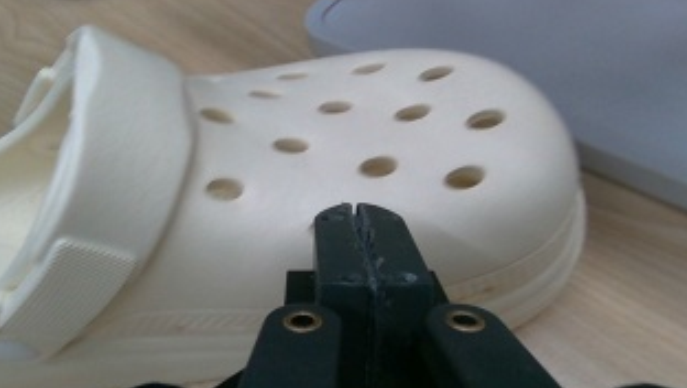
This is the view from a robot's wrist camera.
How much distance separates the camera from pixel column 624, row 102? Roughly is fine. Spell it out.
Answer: eight inches
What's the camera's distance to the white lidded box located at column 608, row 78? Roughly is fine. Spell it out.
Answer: eight inches
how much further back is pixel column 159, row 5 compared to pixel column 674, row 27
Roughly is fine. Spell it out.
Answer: four inches
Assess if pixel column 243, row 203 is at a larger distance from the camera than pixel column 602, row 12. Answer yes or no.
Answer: no
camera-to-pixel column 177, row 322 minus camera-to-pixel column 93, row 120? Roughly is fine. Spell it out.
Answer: one inch
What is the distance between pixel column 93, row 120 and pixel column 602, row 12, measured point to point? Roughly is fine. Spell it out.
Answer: nine inches
